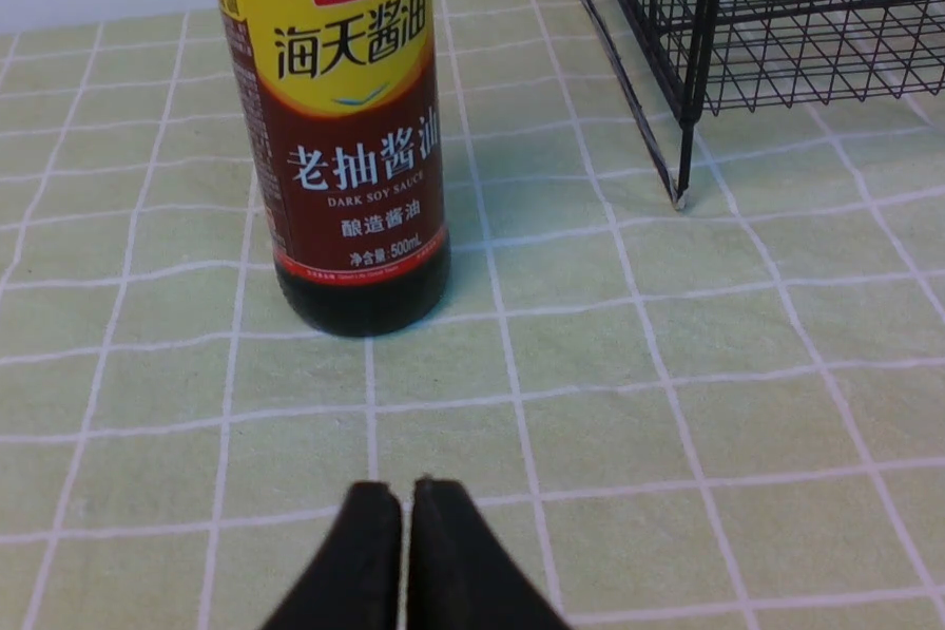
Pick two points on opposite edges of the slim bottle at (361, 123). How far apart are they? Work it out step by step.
True size: about 6.0 cm
Opposite edges: (248, 131), (439, 119)
Size in the image = sqrt((439 - 248)^2 + (131 - 119)^2) = 191 px
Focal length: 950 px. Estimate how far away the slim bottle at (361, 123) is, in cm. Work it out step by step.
Depth = focal length * true size / size in the image = 950 * 6.0 / 191 = 29.8 cm
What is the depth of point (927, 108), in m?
0.416
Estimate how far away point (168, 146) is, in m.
0.454
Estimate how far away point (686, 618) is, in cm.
25.0
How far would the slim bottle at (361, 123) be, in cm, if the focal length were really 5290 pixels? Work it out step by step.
Depth = focal length * true size / size in the image = 5290 * 6.0 / 191 = 166.2 cm
